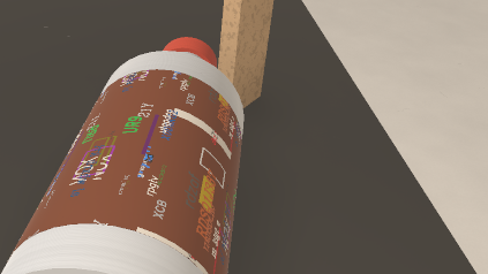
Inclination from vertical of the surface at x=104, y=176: 78 deg
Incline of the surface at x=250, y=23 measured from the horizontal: 90 deg
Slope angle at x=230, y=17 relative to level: 90 deg
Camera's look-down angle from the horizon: 35 deg
